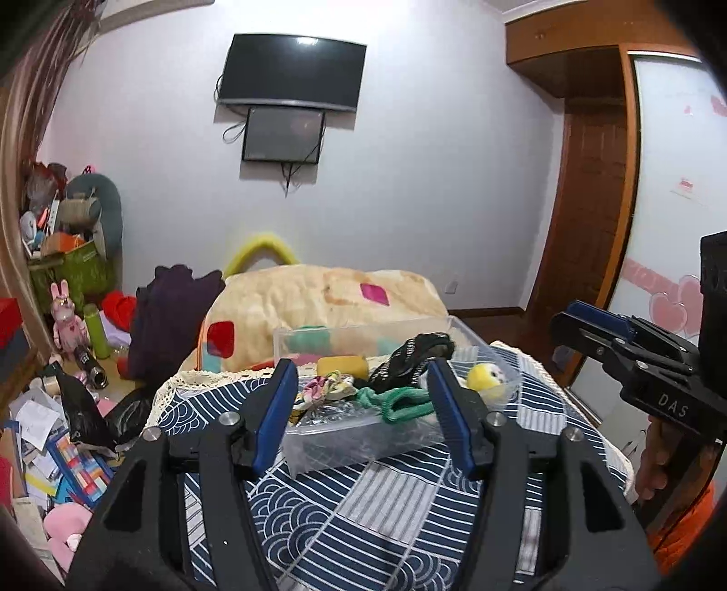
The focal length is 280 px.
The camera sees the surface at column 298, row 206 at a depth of 4.7 feet.
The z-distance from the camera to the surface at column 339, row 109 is 4.0 feet.
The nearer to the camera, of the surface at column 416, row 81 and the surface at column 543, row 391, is the surface at column 543, row 391.
